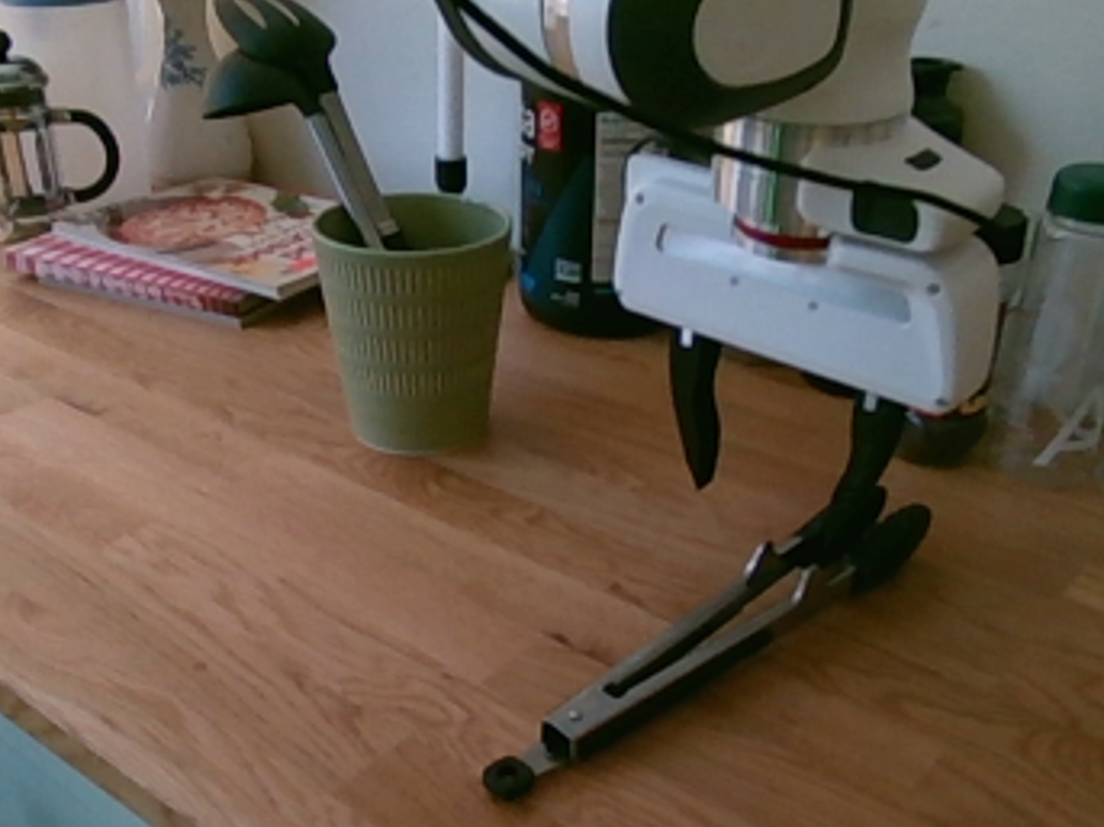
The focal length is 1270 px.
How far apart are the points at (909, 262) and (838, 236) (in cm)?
3.5
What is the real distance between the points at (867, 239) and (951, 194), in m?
0.04
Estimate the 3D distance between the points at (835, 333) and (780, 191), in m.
0.07
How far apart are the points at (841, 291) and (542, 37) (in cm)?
18.2
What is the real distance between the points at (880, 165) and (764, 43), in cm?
8.9
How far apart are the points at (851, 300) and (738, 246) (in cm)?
6.5
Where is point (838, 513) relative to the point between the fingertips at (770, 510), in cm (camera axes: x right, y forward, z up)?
2.5, -4.5, -0.2
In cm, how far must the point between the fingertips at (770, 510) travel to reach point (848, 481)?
6.5
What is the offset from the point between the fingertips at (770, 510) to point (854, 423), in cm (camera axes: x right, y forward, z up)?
2.6, -7.4, 4.1
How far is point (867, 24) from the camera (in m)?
0.52
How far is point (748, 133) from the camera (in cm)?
55.4
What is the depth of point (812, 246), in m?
0.58
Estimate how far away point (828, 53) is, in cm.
49.5
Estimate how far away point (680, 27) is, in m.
0.46
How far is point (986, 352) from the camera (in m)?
0.57
